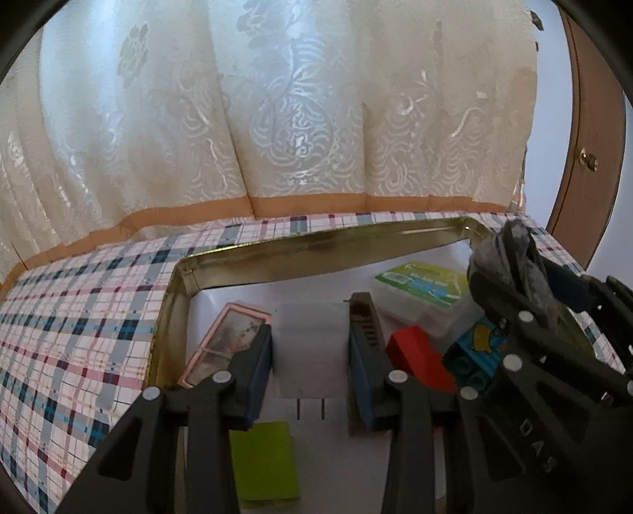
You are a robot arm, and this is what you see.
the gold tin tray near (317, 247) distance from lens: 199 millimeters
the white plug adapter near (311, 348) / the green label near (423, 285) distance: 88 millimeters
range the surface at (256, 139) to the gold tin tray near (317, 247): 152 millimeters
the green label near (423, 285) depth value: 146 millimeters
